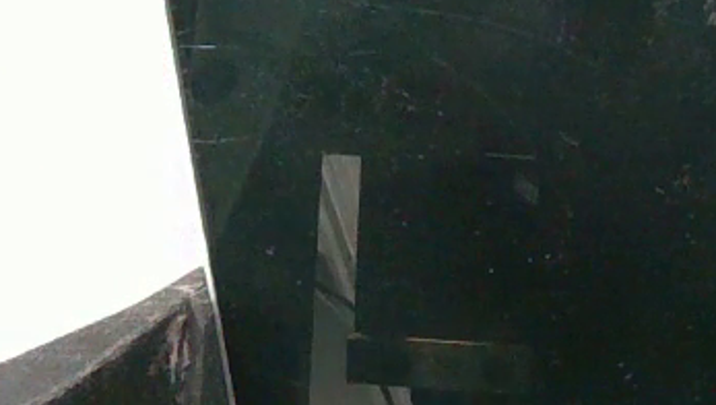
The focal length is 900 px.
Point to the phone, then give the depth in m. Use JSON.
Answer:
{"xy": [494, 125], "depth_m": 0.097}

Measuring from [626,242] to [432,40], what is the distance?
3.1cm

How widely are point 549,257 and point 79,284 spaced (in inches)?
21.08

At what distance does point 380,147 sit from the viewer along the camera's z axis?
10.2 centimetres

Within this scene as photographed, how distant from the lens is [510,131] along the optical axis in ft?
0.32

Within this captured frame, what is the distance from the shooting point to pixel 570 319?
104 mm

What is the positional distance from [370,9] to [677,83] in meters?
0.03

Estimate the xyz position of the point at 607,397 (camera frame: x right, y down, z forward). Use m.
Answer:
(0.031, 0.024, 0.108)

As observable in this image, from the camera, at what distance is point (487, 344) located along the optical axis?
109 millimetres

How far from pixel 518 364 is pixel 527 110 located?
0.03 metres

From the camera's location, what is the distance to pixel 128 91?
61.1cm

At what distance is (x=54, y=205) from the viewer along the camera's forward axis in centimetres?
63.4

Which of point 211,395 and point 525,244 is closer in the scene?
point 525,244

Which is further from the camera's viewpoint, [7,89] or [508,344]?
[7,89]

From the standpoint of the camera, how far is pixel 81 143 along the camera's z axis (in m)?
0.63

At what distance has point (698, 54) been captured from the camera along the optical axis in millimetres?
87

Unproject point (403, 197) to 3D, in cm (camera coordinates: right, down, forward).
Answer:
(0.6, -0.1, 10.4)
